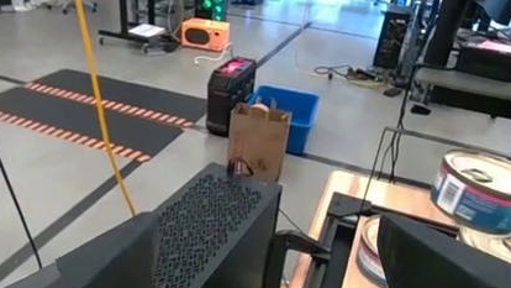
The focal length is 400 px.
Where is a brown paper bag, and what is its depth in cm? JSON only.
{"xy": [258, 121], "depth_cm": 201.3}
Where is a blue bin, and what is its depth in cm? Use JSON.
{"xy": [296, 101], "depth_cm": 265.7}
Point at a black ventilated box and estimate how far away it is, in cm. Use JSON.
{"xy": [217, 216], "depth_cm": 102.0}
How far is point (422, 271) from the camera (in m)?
0.086
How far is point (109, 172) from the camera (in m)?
2.141
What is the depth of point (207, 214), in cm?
102.7
